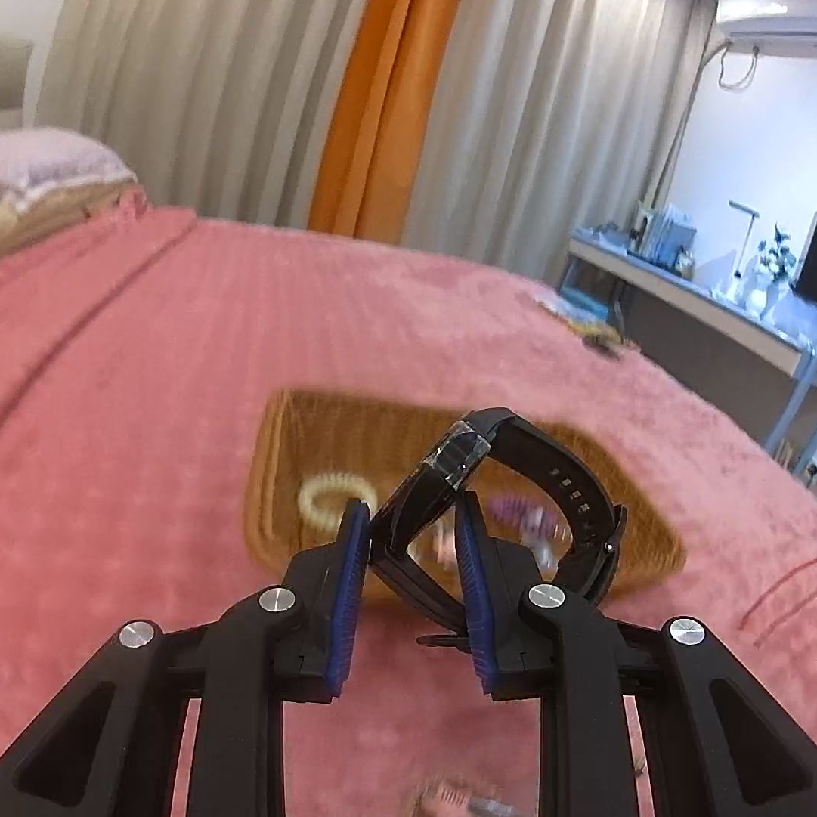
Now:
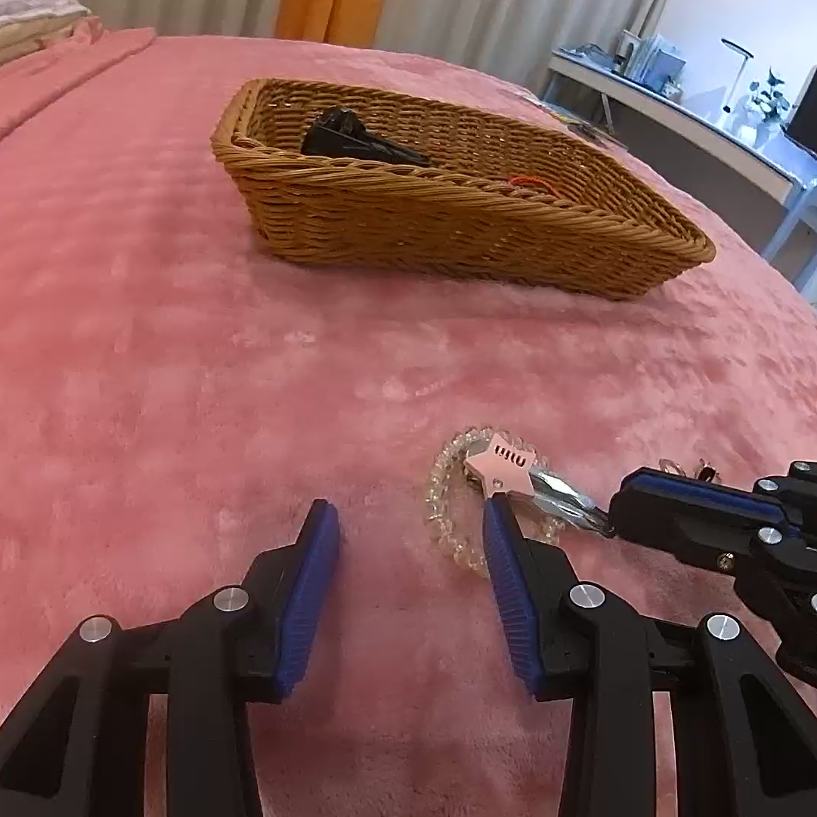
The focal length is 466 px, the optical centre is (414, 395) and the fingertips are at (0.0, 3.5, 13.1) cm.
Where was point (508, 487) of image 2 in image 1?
out of view
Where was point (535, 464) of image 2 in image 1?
[480, 799]
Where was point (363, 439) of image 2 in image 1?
[363, 776]
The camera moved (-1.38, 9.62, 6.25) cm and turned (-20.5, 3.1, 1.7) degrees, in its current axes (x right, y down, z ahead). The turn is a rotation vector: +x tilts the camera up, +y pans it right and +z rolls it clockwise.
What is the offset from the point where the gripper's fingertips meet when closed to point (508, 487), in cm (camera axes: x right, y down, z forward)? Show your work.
Match in image 1: out of view, so can't triangulate
Depth ≈ 13.8 cm
Right of the camera = (x − centre x) × depth / focal length = (508 − 414) × 13.8 / 466 = 2.8 cm
Down from the camera = (y − centre y) × depth / focal length = (487 − 395) × 13.8 / 466 = 2.7 cm
Offset = (right, down, depth) − fingertips = (2.8, 2.7, 13.8) − (0.0, 3.5, 13.1) = (2.8, -0.8, 0.7) cm
Between the fingers? maybe
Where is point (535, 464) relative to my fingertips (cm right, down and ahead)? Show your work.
Match in image 1: (480, 799)
Lens distortion: too large to triangulate
Depth ≈ 14.4 cm
Right of the camera ≈ 3.9 cm
Down from the camera ≈ 2.2 cm
Offset = (right, down, depth) − fingertips = (3.9, 2.2, 14.4) − (0.0, 3.5, 13.1) = (3.9, -1.3, 1.3) cm
Between the fingers? no
